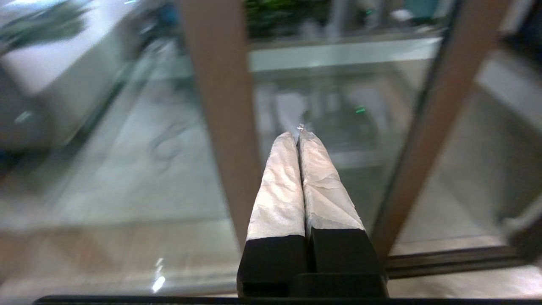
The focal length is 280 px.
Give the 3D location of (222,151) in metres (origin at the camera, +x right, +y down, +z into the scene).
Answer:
(-0.089, -0.011, 0.500)

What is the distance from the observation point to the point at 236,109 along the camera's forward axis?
1.441 ft

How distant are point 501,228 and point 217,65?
1.281 meters

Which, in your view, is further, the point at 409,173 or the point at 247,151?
the point at 409,173

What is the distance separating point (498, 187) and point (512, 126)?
0.482 meters

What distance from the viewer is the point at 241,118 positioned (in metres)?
0.454

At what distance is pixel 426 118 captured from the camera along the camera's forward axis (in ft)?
1.850

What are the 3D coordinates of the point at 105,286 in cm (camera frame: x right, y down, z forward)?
(-60.4, 46.9, 99.2)

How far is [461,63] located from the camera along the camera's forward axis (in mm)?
479

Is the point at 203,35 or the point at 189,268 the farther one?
the point at 189,268

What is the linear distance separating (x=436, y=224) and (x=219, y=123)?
3.472 ft

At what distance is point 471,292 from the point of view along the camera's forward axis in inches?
35.33

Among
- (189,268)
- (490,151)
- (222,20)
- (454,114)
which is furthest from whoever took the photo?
(490,151)

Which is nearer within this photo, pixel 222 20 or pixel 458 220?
pixel 222 20

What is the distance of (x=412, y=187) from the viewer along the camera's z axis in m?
0.729

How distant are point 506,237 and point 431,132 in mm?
807

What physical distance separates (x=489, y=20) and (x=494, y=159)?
3.872 feet

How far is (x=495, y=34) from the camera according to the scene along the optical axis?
445mm

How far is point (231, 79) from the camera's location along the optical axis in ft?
1.309

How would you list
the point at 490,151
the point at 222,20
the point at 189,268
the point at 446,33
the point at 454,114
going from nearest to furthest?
the point at 222,20
the point at 446,33
the point at 454,114
the point at 189,268
the point at 490,151

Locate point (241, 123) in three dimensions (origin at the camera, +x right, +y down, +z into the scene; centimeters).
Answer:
(-4.9, -5.8, 45.9)

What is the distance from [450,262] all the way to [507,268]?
0.604ft

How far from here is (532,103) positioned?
1.497 metres
